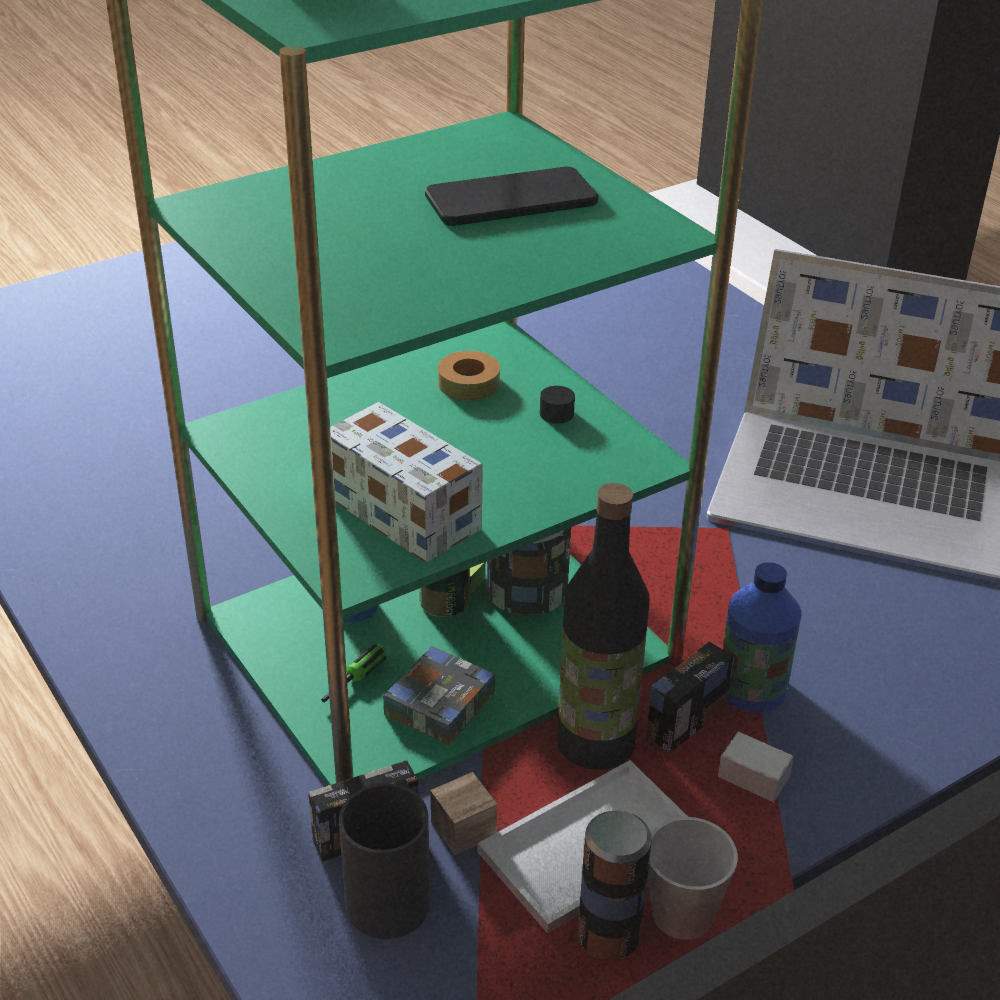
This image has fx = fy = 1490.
Input: For my depth test, please say which of the box at (439, 694) and pixel (863, 331) is the farther object. Return JSON.
Output: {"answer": "pixel (863, 331)"}
Input: distance from camera to the can at (613, 884)? Measure in m. Return JSON.
Output: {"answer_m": 1.18}
Input: Taking depth into account, what's the distance between the box at (439, 694) and the tray at (557, 839)? Measure in m. Return JSON.
Output: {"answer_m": 0.19}
Input: Depth order question: does the tray at (557, 839) come after pixel (307, 600) going away from the camera? Return JSON.
Output: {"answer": false}
Input: Work out how far pixel (766, 432) is from the camera's viewpoint. Measure in m. Return JSON.
Output: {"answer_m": 1.84}
Input: Looking at this photo, what's the depth of pixel (549, 852)? Measure in m. Return JSON.
Output: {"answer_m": 1.33}
Input: Can you tell if pixel (956, 577) is more than 3.6 meters away from the camera? Return JSON.
Output: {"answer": false}
Input: What depth would a depth sensor at the camera report for pixel (418, 403)? Measure in m. Return JSON.
Output: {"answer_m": 1.46}
